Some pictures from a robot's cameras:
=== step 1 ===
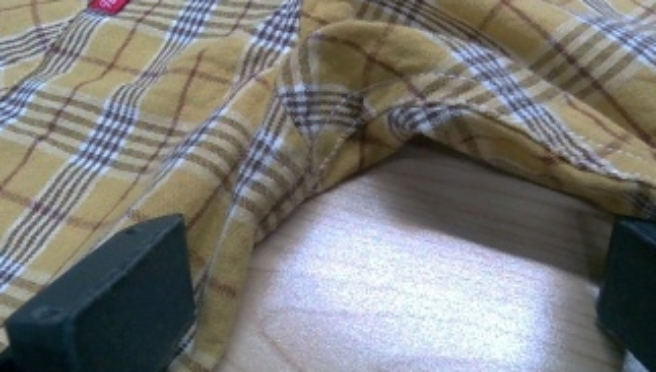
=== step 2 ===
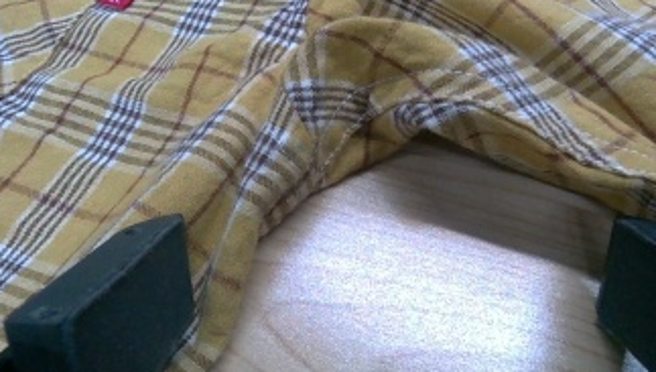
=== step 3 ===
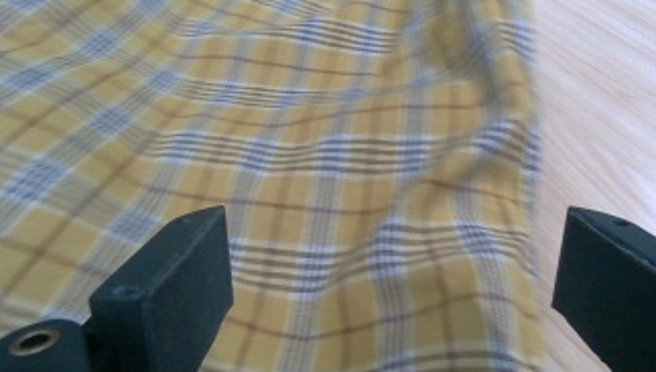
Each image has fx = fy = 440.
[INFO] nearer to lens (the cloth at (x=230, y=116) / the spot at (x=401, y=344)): the spot at (x=401, y=344)
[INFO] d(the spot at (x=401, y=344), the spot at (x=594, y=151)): 14.5 centimeters
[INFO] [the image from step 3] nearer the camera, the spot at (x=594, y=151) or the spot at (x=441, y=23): the spot at (x=594, y=151)
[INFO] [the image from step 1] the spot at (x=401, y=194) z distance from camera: 11.2 centimeters
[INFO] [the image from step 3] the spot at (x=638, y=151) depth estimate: 21.6 centimeters
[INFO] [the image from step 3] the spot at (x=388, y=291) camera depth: 16.1 centimeters
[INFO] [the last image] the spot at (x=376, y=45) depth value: 25.9 centimeters
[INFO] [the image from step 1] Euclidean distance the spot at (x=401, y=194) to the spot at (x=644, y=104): 6.1 centimeters
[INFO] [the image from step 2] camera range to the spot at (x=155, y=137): 12.4 centimeters
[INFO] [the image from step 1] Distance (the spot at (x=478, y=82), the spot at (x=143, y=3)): 11.1 centimeters
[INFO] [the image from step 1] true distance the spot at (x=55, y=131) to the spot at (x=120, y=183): 2.7 centimeters
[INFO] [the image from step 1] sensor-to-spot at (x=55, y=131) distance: 12.8 centimeters
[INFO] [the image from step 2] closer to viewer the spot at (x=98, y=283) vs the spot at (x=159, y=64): the spot at (x=98, y=283)
